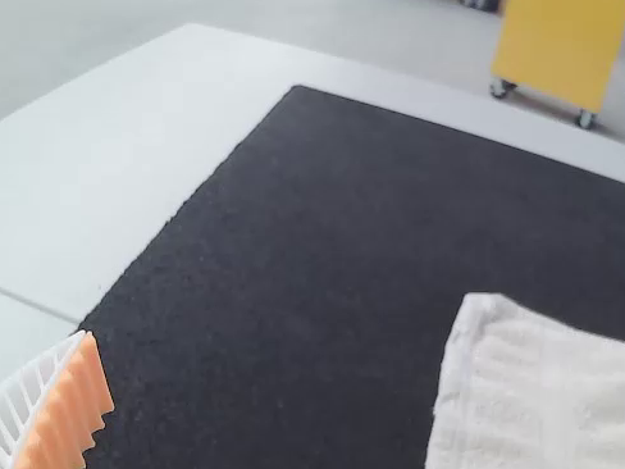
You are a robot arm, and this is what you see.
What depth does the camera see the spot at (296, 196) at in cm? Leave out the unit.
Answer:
61
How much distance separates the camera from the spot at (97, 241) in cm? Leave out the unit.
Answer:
49
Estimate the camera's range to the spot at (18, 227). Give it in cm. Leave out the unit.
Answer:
48
